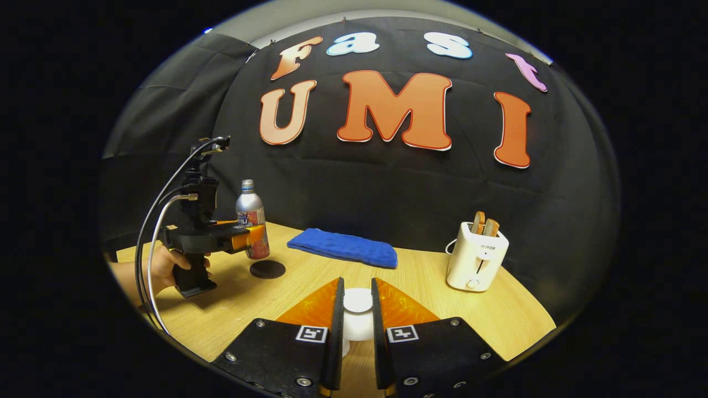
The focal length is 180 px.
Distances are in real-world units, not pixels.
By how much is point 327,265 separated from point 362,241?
0.579ft

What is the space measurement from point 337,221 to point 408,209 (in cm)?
27.7

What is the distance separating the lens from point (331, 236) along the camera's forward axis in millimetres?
644

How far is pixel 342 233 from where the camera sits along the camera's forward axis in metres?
0.692

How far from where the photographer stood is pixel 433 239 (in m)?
0.582

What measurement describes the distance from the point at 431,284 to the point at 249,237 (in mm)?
455

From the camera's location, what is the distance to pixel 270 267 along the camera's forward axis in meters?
0.427

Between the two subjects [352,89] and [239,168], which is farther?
[239,168]

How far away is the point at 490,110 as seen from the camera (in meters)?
0.374

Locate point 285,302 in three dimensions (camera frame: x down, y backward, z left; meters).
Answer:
(0.236, -0.296, 0.147)

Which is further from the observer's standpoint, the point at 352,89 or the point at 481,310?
the point at 352,89

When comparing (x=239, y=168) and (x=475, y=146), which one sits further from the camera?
(x=239, y=168)

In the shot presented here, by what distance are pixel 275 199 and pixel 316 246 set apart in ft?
1.187

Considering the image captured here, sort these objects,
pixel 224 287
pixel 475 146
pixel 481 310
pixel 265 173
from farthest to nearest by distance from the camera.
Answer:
pixel 265 173 → pixel 475 146 → pixel 224 287 → pixel 481 310

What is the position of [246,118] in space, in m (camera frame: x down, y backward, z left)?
(-0.505, -0.699, 0.568)

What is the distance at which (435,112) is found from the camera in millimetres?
454

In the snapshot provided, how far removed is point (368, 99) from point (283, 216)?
2.157ft

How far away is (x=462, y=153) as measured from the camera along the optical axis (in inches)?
18.27

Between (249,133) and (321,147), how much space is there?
0.455 metres

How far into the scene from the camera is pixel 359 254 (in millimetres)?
535

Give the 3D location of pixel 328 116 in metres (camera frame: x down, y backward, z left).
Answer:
(-0.367, -0.580, 0.098)

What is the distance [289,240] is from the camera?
0.584m

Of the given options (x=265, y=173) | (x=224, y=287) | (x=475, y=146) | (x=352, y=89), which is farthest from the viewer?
(x=265, y=173)
